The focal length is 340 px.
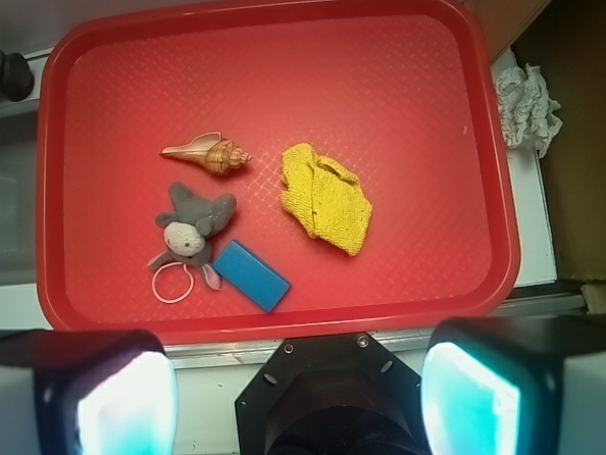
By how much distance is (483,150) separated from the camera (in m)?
0.306

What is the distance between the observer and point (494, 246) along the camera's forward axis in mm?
298

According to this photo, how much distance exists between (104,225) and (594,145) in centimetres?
41.4

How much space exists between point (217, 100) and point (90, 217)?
0.159 m

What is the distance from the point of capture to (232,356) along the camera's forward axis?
0.285 metres

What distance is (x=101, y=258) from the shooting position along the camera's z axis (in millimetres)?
288

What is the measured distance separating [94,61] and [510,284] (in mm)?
434

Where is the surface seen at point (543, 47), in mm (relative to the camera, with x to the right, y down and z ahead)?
(213, -159, 282)

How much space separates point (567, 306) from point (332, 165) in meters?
0.250

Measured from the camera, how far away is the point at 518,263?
0.938 feet

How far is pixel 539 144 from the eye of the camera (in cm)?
29.6

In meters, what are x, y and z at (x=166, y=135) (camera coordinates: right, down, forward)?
(-0.125, -0.085, 0.301)

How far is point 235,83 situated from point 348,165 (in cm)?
13.0

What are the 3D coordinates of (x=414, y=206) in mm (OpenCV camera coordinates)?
(99, -19, 303)

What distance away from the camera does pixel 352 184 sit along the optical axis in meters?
0.289

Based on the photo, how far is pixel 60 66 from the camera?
0.297 meters

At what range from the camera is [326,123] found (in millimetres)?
307

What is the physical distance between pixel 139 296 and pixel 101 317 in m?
0.040
